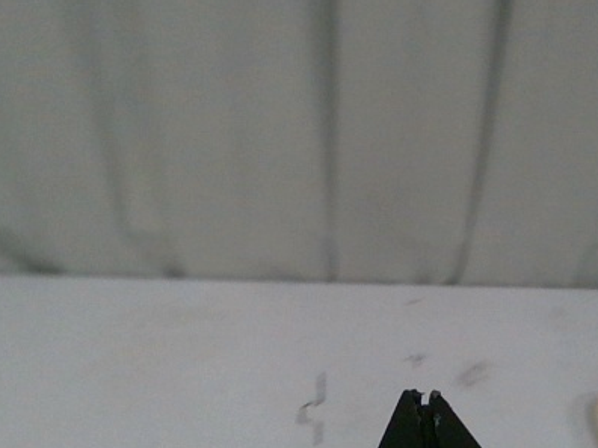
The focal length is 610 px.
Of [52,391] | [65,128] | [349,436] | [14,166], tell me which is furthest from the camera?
[14,166]

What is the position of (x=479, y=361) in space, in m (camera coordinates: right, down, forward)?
(0.146, 0.111, 0.470)

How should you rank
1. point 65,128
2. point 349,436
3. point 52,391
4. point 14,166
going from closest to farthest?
point 349,436
point 52,391
point 65,128
point 14,166

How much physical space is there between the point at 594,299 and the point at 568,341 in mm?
78

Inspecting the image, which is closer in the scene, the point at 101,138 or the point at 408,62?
the point at 408,62

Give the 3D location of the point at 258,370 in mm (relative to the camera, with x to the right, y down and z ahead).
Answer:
(-31, 116, 473)

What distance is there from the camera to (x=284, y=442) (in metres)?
0.41

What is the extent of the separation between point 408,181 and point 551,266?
0.546ft

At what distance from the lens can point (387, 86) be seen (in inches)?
17.49

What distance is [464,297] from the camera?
0.55 metres

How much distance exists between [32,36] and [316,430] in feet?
1.13

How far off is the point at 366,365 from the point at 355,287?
10.9cm

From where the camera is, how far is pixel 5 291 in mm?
585

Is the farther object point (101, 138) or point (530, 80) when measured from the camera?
point (101, 138)

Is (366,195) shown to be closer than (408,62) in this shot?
No

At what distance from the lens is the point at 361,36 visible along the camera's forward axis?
42.6 centimetres

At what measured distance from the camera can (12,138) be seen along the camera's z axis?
50.8 cm

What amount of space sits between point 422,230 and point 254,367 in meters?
0.18

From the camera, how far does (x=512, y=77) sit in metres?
0.43

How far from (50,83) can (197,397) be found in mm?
259

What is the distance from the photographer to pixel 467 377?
45.5cm

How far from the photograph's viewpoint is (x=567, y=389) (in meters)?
0.44

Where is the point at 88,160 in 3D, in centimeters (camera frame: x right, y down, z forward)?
(-17.0, -5.0, 51.1)
